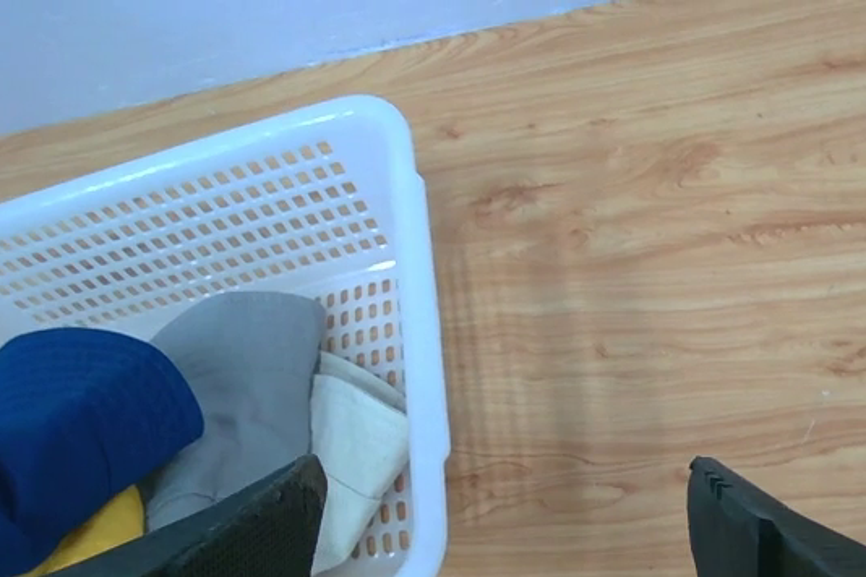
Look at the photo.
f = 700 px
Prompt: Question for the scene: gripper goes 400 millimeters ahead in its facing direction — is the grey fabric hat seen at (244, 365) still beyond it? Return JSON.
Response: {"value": false}

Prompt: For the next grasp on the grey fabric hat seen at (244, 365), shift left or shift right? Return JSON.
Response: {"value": "left"}

